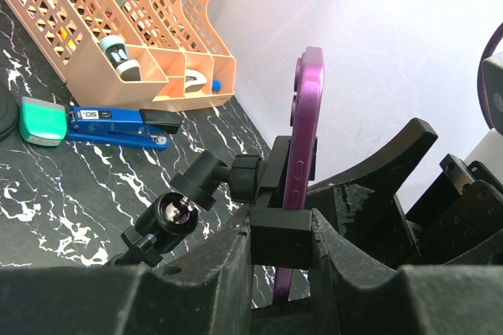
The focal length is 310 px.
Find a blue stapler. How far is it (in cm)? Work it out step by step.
Location: (128, 128)
Edges: (68, 120), (176, 132)
Size in the image = sqrt((176 - 68)^2 + (132 - 120)^2) = 109 px
Real size ≈ 14.1 cm
Depth = focal length * real size / size in the image = 310 * 14.1 / 109 = 40.1 cm
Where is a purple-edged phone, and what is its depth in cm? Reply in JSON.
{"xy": [310, 64], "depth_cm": 11.1}
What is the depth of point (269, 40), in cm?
74.4
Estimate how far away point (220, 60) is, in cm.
63.9
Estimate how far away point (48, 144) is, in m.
0.358
